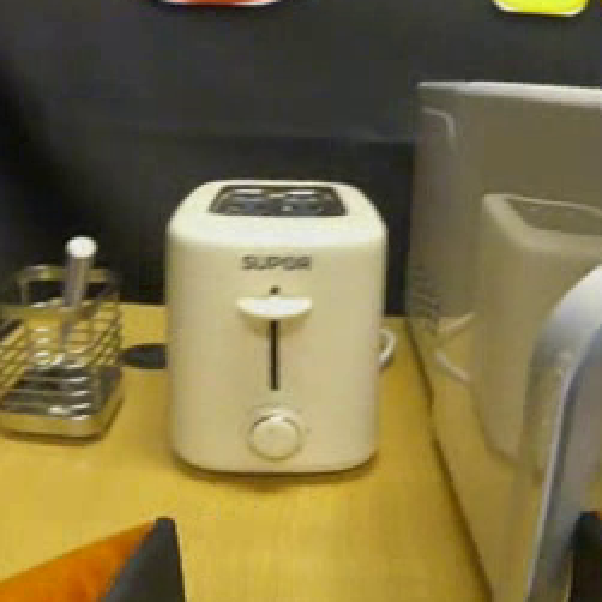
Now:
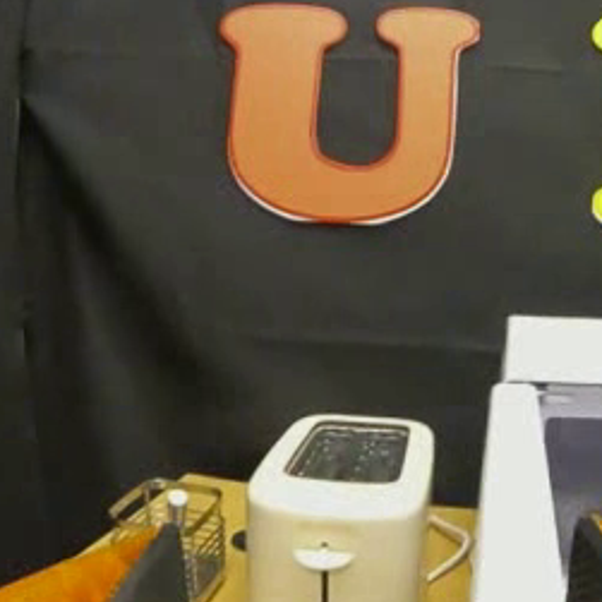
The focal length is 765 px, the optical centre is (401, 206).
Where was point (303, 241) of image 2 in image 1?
[179, 24]
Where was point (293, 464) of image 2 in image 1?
[214, 210]
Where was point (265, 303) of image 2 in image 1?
[138, 101]
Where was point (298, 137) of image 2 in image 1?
out of view
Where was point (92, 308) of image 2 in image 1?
out of view
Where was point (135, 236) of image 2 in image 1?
out of view
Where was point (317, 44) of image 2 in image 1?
out of view
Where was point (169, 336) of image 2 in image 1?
[29, 147]
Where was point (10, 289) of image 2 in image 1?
out of view
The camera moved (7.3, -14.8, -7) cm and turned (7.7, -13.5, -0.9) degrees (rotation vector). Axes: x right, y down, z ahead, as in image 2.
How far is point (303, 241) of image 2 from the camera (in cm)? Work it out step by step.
Same point in image 1: (179, 24)
Lens distortion: too large to triangulate
Depth ≈ 87.6 cm
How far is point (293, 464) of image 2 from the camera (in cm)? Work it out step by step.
Same point in image 1: (214, 210)
Lens distortion: too large to triangulate
Depth ≈ 51.3 cm
